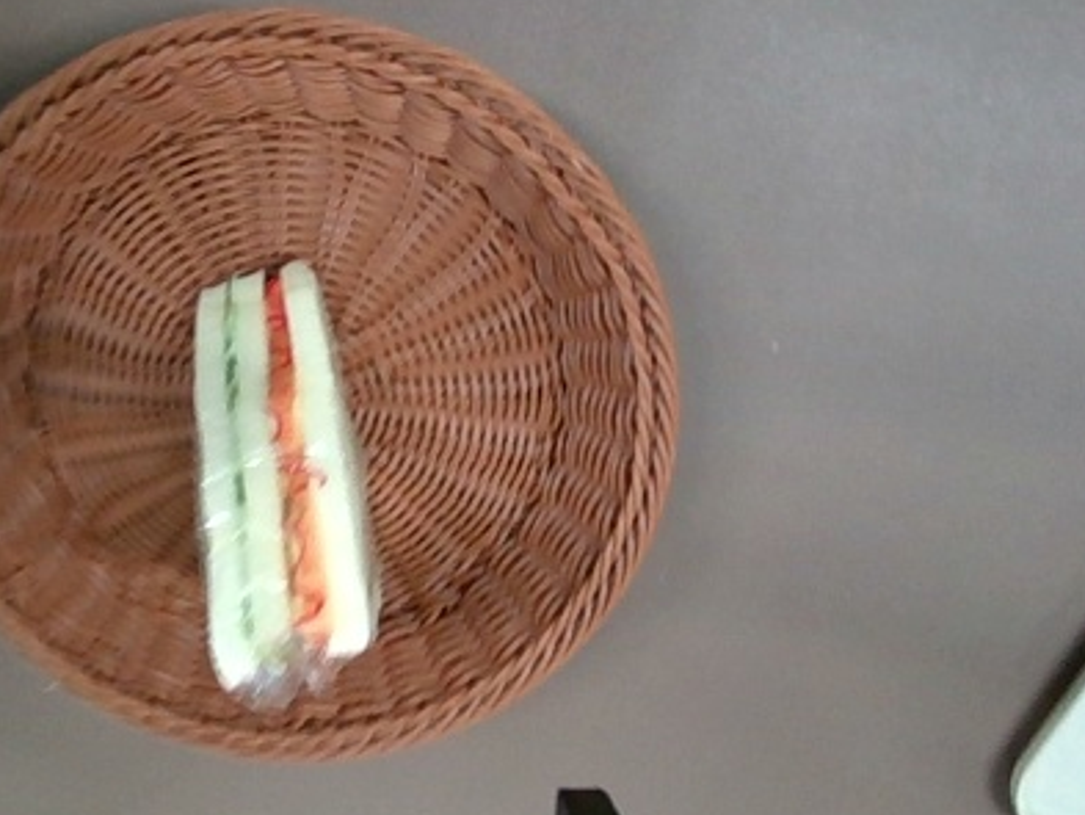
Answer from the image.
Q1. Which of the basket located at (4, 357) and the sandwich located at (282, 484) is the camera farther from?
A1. That's the basket.

